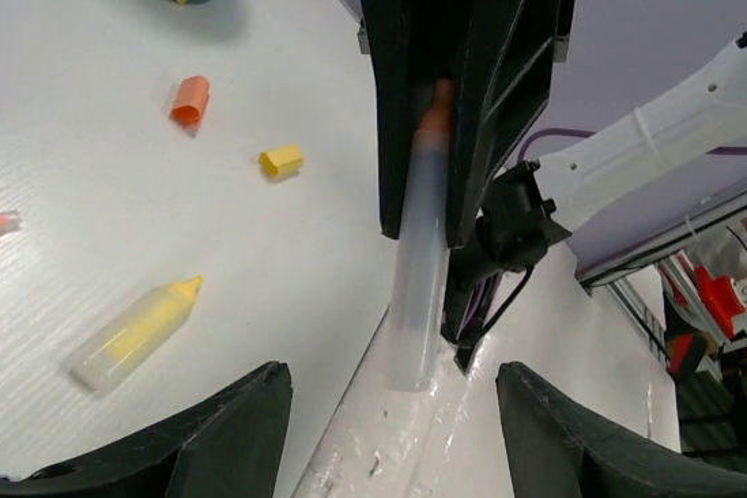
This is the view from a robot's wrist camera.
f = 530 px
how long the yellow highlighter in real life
0.10 metres

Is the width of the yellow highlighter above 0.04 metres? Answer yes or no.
no

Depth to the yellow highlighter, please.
0.30 metres

